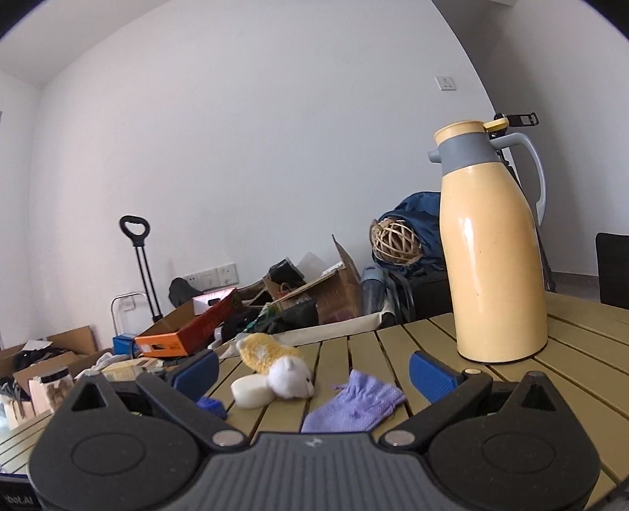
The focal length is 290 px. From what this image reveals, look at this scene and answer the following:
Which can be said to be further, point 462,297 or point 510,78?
point 510,78

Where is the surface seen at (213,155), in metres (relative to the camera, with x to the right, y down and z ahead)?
(-0.473, -0.591, 1.200)

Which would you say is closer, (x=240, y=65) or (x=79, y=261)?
(x=240, y=65)

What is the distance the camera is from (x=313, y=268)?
1.077 meters

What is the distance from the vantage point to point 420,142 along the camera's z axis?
44.39 inches

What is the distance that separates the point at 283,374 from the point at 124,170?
1506mm

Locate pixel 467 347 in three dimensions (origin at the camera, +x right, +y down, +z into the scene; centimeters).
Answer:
(20.2, 8.6, 34.7)

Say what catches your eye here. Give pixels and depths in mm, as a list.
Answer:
- tall yellow thermos (493, 259): 297 mm
- purple cloth (355, 406): 300 mm
- plush toy (279, 369): 368 mm

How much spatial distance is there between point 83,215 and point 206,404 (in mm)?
1621

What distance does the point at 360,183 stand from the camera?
115.9 cm

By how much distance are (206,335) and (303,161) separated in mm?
809

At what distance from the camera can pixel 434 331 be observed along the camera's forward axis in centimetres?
50.7

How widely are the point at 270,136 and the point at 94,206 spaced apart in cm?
106.8

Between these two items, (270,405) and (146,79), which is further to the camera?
(146,79)

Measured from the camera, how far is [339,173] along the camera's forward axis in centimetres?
116.4

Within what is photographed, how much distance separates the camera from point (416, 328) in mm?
554

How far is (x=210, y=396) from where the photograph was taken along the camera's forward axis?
0.444 metres

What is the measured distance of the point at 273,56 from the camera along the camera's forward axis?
1145 millimetres
